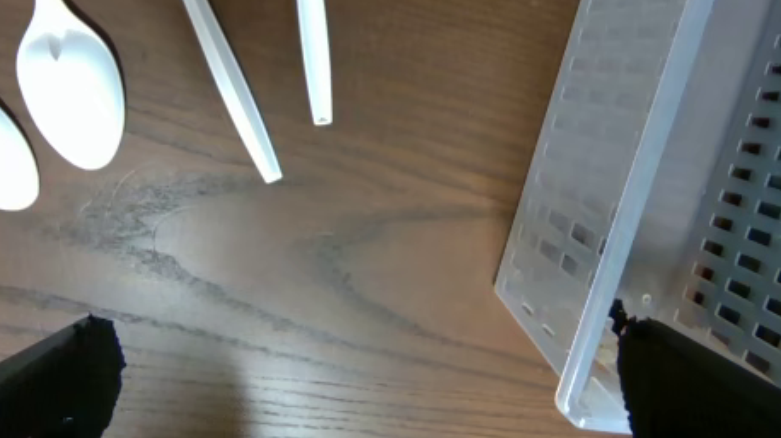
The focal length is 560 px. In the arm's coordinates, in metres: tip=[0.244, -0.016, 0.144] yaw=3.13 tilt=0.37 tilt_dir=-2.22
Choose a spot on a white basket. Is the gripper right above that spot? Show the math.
White basket: at (713, 195)
Spot straight below the gripper: (282, 171)
Error right in the image ~ 0.224 m
Error up in the image ~ -0.019 m
Image right, in the arm's axes = (cos(yaw), sin(yaw)) = (cos(3.13), sin(3.13)) = (-1.000, 0.012)
Image up, in the arm's axes = (-sin(yaw), cos(yaw)) = (-0.012, -1.000)
Move = error right * image right + error up * image up = 0.224 * (-1.000, 0.012) + (-0.019) * (-0.012, -1.000) = (-0.224, 0.022) m
Target = tip + move = (0.244, -0.016) + (-0.224, 0.022) = (0.020, 0.006) m
Length of the move = sqrt((-0.224)**2 + 0.022**2) = 0.225 m
Lined up (within 0.02 m)? 0.225 >= 0.02, so no
